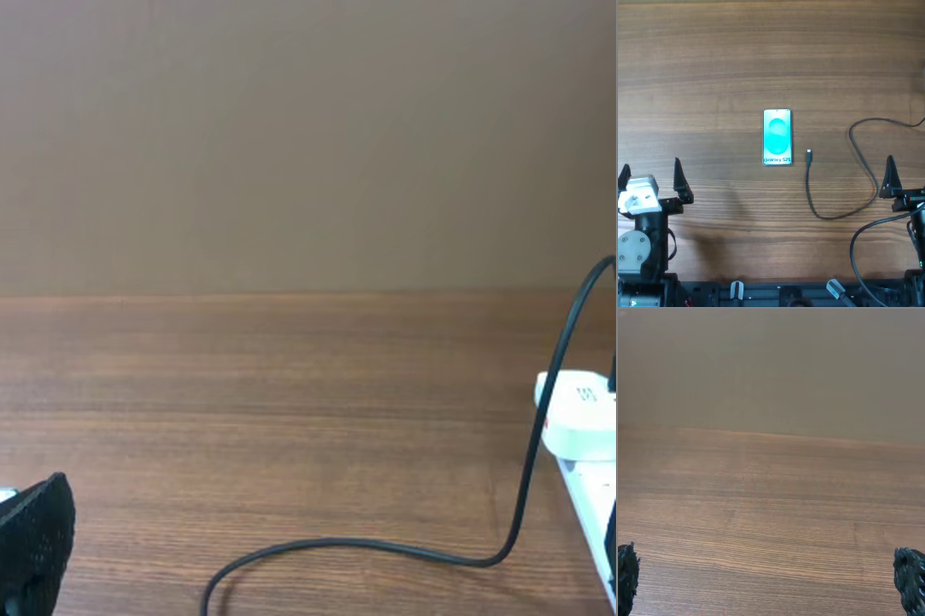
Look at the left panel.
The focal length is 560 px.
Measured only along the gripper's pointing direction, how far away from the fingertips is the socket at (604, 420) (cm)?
19.8 cm
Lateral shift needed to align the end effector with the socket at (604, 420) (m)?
right: 0.154 m
